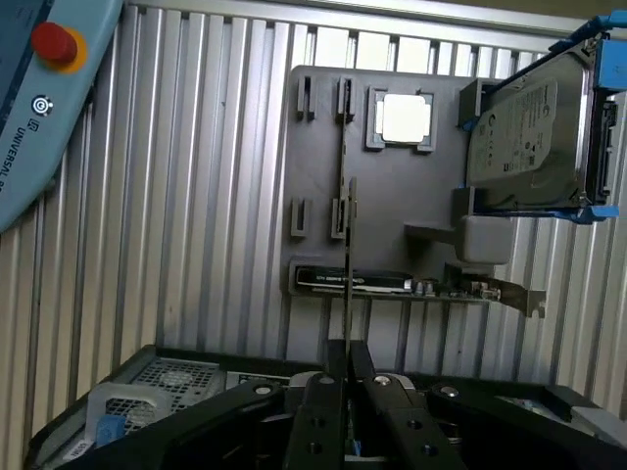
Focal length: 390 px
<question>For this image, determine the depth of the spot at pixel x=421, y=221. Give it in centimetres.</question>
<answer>37.0 cm.</answer>
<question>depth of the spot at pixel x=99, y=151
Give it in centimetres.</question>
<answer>36.1 cm.</answer>
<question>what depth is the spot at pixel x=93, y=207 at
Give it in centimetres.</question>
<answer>36.3 cm.</answer>
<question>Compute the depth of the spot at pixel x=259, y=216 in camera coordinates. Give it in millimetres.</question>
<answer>371 mm.</answer>
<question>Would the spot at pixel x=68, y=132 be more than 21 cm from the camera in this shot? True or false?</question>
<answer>True.</answer>
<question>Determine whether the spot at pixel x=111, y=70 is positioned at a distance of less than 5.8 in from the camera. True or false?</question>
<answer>False.</answer>
